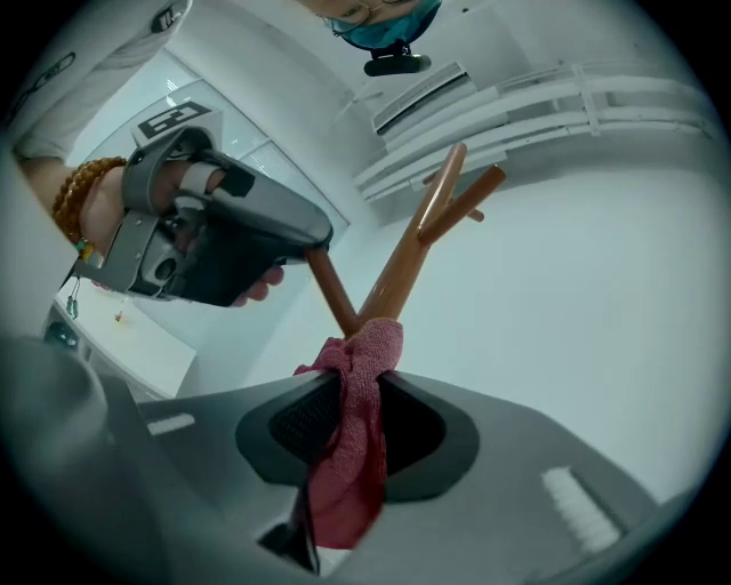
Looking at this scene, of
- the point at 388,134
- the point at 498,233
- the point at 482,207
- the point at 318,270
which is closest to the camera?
the point at 318,270

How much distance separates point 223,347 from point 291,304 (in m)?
0.600

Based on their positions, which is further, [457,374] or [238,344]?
[238,344]

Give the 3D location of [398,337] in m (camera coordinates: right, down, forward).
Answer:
(0.022, 0.030, 0.103)

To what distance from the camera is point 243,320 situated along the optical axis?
1.080 metres

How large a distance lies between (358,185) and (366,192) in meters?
0.105

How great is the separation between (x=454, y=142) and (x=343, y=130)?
4.773 ft

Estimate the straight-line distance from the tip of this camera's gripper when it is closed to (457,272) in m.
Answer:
0.904

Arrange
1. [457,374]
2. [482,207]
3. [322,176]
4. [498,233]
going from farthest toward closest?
[322,176] → [482,207] → [498,233] → [457,374]

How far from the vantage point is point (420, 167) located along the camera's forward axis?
3.828 feet

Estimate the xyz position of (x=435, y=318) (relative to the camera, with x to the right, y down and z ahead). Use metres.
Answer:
(0.347, 0.140, 0.766)

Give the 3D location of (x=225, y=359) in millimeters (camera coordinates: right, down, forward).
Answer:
(-937, 490, 958)

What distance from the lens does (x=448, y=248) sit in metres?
1.002

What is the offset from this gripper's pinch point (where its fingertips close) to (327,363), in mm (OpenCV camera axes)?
(-13, -8, -10)

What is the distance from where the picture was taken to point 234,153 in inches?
40.90

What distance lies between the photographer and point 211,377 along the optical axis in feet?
2.867

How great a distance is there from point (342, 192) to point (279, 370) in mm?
1792

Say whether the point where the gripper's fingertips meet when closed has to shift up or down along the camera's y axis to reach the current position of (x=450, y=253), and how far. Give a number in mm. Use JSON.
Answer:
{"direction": "up", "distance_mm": 266}

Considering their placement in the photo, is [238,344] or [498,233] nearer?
[498,233]

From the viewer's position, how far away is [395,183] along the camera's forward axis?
1.368m

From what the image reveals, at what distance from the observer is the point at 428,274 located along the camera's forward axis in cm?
98.2

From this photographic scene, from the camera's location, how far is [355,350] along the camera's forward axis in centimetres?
9.8

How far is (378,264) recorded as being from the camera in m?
1.438

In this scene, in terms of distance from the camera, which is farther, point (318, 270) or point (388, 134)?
point (388, 134)

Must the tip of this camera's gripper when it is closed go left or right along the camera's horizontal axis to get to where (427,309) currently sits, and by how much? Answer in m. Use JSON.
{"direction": "right", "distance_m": 0.339}

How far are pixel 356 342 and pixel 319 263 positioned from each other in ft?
0.194

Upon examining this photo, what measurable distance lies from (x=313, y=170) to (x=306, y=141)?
38.8cm
